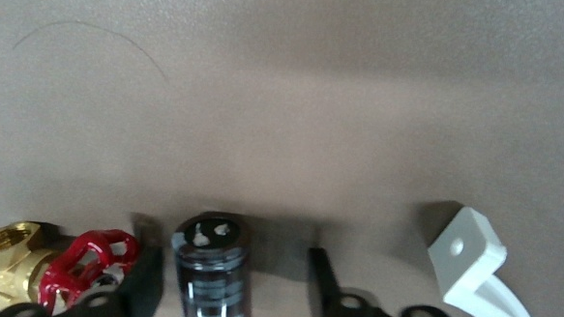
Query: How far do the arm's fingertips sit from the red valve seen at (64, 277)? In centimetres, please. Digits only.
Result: 6.8
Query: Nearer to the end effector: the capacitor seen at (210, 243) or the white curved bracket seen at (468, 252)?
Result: capacitor
